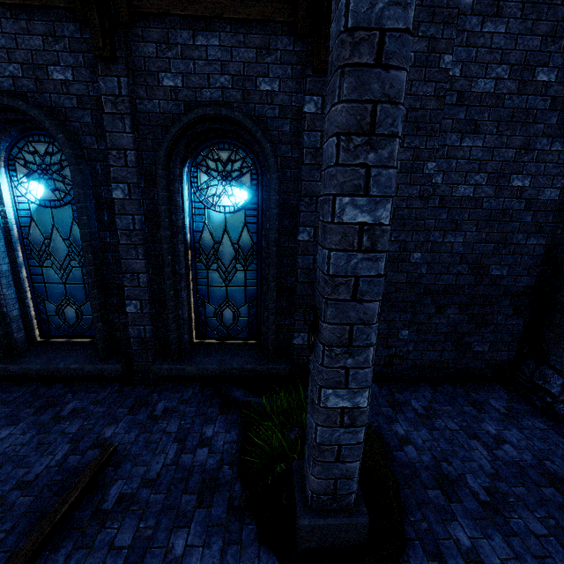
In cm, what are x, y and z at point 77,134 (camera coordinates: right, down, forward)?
(-311, -225, 430)

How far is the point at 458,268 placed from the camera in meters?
5.13

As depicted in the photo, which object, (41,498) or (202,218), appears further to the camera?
(202,218)

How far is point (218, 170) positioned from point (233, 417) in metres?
4.18

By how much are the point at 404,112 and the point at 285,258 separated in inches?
117

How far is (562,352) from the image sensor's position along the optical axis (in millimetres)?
4973

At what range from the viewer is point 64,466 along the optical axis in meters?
3.70

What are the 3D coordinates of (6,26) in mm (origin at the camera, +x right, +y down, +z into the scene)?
(-3826, -3545, 3918)

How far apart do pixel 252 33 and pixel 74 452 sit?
6.43m

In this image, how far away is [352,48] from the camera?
1782 mm

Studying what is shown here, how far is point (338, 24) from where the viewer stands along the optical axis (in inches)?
71.9

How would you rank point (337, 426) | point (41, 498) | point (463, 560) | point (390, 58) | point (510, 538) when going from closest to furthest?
point (390, 58), point (337, 426), point (463, 560), point (510, 538), point (41, 498)

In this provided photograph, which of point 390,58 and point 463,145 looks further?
point 463,145

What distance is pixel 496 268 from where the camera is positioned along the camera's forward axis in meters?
5.16

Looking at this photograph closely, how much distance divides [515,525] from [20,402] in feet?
24.1

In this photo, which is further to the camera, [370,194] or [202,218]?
[202,218]

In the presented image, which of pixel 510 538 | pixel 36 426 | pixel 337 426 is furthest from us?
pixel 36 426

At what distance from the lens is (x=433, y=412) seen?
4898 millimetres

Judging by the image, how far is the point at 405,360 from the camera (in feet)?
18.3

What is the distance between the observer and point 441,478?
3709 millimetres

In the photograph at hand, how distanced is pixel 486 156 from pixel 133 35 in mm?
5691

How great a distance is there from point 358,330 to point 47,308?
5.98 m

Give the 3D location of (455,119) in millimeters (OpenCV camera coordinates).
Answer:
(2749, -2581, 4477)
